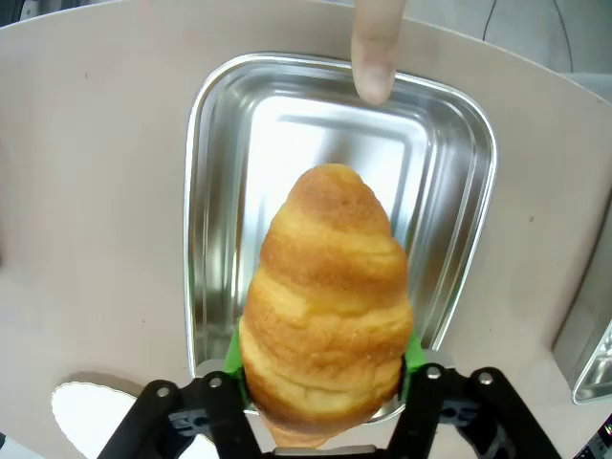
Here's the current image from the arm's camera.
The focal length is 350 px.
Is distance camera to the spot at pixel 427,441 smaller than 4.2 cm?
Nope
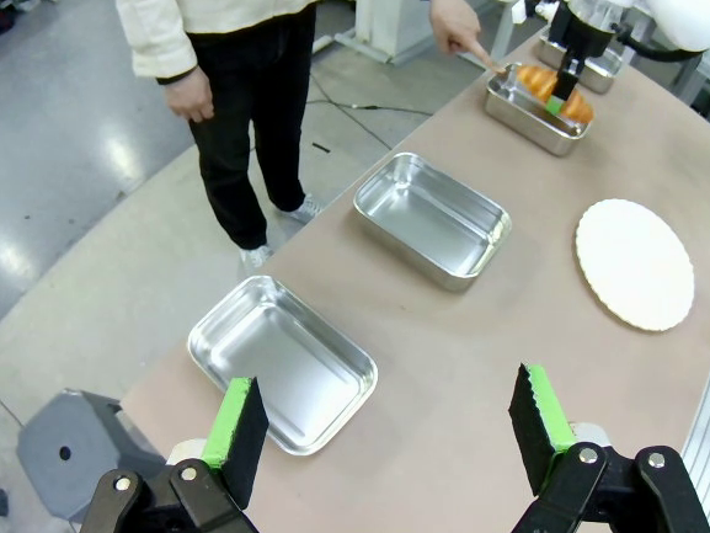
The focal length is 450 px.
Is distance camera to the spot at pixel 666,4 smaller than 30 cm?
Nope
